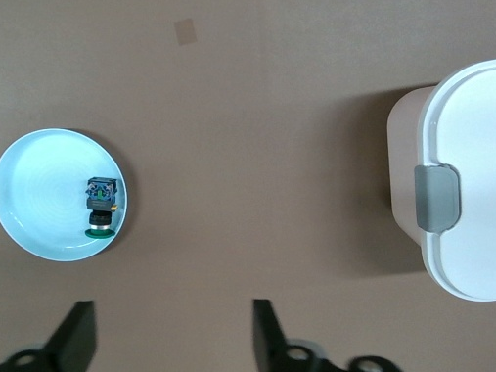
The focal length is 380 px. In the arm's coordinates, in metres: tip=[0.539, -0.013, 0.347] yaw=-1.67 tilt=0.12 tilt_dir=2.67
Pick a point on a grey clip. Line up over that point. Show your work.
Grey clip: at (435, 198)
Spot straight below the gripper: (202, 164)
Error right in the image ≈ 0.228 m
Error up in the image ≈ -0.007 m
Image right, in the arm's axes = (cos(yaw), sin(yaw)) = (cos(-1.67), sin(-1.67)) = (-0.099, -0.995)
Image up, in the arm's axes = (-sin(yaw), cos(yaw)) = (0.995, -0.099)
Move = error right × image right + error up × image up = 0.228 × (-0.099, -0.995) + (-0.007) × (0.995, -0.099) = (-0.030, -0.226) m
Target = tip + move = (0.539, -0.013) + (-0.030, -0.226) = (0.509, -0.239) m
Distance to move = √((-0.030)² + (-0.226)²) = 0.228 m
Lined up before moving (within 0.02 m)? 0.228 ≥ 0.02, so no
